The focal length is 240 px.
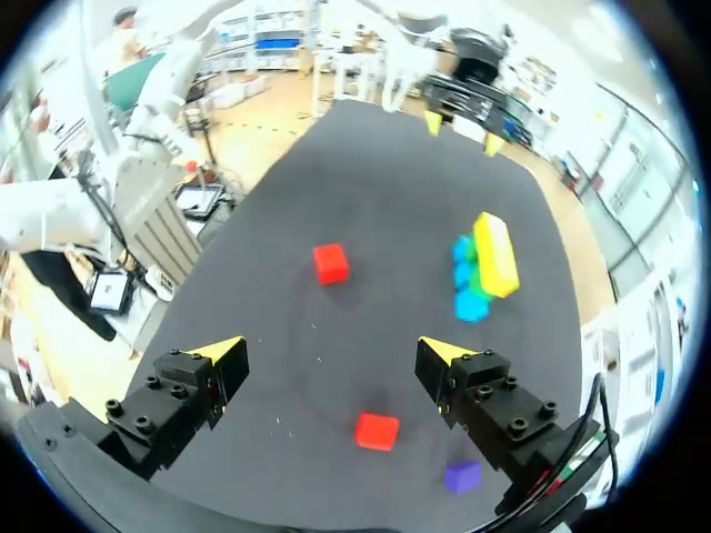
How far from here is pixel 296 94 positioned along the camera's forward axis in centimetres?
244.6

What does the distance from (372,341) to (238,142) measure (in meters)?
2.082

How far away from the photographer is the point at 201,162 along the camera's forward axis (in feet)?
1.380

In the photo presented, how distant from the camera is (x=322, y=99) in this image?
7.781ft

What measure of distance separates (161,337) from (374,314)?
0.829 feet

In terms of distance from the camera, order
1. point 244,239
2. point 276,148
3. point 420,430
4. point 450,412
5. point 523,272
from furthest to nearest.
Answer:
point 276,148, point 523,272, point 244,239, point 420,430, point 450,412

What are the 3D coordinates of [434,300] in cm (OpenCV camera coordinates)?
(11.6, 5.1, 27.1)

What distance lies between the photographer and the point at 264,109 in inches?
84.74

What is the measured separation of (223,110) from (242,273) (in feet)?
9.609

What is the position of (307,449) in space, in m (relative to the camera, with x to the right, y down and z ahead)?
(-0.032, 0.181, 0.168)

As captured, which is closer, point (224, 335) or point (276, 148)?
point (224, 335)

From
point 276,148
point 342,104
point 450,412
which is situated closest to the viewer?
point 450,412

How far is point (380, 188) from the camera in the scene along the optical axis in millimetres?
373

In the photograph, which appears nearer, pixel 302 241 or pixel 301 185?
pixel 302 241

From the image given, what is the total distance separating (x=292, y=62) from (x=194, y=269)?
15.180ft

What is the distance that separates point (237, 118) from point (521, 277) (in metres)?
2.707

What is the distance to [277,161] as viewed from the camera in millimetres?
385

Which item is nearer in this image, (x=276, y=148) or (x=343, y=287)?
(x=343, y=287)

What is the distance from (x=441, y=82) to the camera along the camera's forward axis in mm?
257

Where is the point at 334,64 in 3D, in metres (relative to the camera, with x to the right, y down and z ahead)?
(-0.104, -3.330, 3.000)

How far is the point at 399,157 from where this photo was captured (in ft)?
1.431

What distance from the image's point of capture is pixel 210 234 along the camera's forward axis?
2.756 ft

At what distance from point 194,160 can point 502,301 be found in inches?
24.81
